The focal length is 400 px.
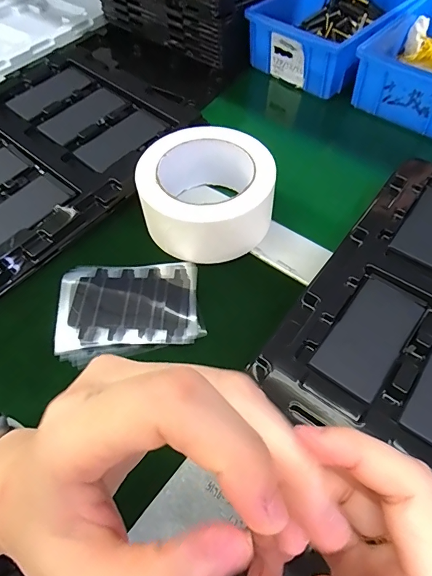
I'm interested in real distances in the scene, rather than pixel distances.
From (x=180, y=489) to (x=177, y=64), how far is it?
20.08 inches

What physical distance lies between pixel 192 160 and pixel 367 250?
6.96 inches

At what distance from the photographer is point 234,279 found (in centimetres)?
34.0

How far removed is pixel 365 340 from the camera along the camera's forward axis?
0.27m

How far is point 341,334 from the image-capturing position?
0.886ft

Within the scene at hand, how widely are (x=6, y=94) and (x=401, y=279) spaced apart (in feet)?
1.50

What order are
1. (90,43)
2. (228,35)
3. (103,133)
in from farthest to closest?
1. (90,43)
2. (228,35)
3. (103,133)

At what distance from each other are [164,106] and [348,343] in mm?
345

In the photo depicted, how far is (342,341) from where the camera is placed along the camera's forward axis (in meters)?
0.27

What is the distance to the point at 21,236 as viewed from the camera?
1.151ft

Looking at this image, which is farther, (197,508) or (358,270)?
(358,270)

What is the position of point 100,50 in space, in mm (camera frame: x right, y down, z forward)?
(-163, -334, 578)

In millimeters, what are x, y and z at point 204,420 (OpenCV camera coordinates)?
(-3, 30, 91)

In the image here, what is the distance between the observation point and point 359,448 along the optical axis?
12.4 centimetres

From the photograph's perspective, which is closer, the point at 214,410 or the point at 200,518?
the point at 214,410

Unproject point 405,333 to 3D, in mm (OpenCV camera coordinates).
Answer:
(127, 31, 267)

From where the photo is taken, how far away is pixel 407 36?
1.632 ft

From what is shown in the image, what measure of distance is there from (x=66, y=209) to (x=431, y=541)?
348mm

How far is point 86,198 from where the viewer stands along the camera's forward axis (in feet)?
1.22

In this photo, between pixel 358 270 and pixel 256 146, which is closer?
pixel 358 270

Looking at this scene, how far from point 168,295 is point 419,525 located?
23.6 cm

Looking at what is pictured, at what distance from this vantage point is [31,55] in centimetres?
55.8

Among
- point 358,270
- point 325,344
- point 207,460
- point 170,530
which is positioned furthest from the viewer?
point 358,270
